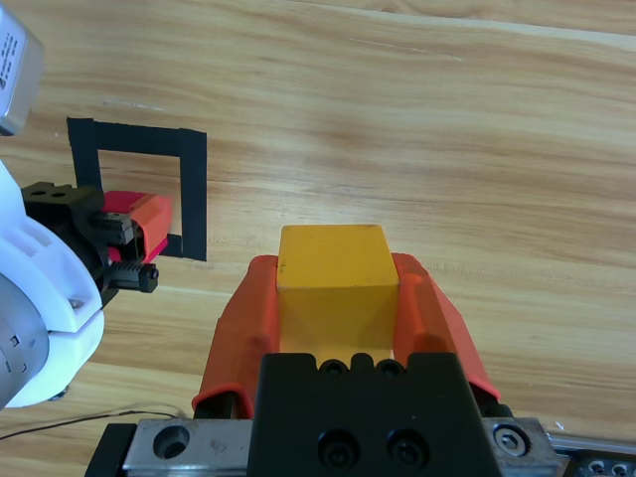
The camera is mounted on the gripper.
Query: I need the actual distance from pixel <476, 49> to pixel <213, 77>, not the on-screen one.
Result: 17.5 cm
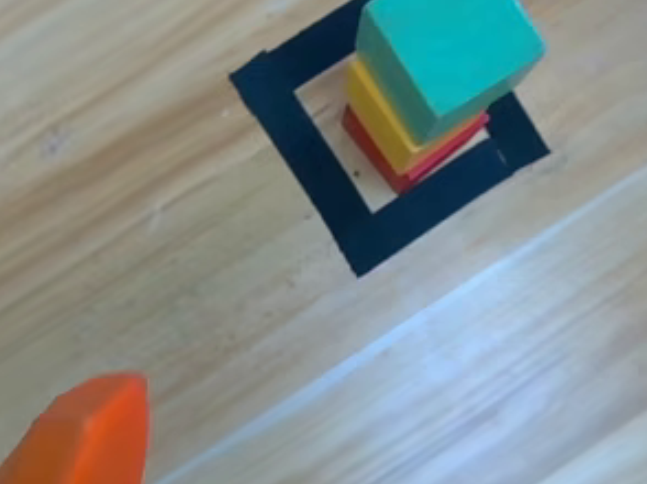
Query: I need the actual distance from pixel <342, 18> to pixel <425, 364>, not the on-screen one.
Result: 15.4 cm
